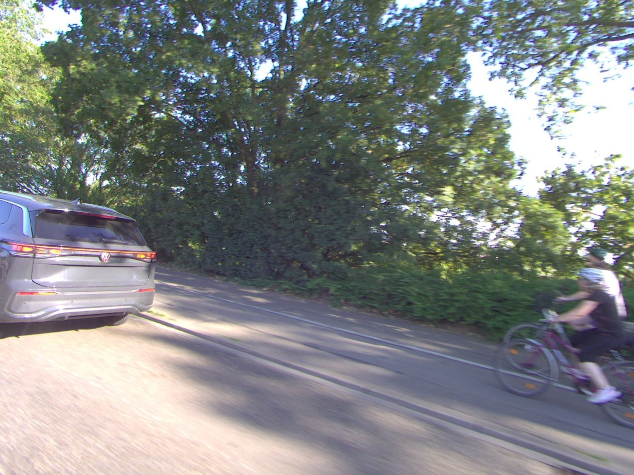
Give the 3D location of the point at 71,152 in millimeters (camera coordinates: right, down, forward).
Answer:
(-15358, -5150, 25343)

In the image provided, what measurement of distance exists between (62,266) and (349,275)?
6.31 metres

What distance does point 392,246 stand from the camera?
30.8 ft

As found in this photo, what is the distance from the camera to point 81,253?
3.89m

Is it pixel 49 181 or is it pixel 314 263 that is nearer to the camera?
pixel 314 263

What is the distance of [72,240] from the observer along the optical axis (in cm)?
388

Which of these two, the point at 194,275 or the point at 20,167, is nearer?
the point at 194,275

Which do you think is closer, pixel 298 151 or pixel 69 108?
pixel 298 151

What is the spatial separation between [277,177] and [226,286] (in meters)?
3.10

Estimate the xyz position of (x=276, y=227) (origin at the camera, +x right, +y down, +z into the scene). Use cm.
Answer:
(-111, -27, 1076)

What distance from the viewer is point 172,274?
15.6ft

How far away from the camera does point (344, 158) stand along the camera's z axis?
8926 mm

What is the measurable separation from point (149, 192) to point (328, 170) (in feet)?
23.7

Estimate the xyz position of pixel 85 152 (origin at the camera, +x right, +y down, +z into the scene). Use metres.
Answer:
(-13.26, -4.68, 23.18)

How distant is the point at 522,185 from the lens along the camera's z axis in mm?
12559

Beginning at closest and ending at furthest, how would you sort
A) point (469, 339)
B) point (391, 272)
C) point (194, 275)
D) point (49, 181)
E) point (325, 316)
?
1. point (469, 339)
2. point (325, 316)
3. point (391, 272)
4. point (194, 275)
5. point (49, 181)

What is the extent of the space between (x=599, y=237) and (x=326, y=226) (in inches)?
310

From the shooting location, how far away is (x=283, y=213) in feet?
34.4

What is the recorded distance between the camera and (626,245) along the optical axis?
12.4 m

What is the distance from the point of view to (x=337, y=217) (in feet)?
32.5

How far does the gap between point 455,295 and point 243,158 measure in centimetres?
848

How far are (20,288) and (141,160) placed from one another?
11645 mm

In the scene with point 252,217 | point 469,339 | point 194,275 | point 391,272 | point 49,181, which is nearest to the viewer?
point 469,339
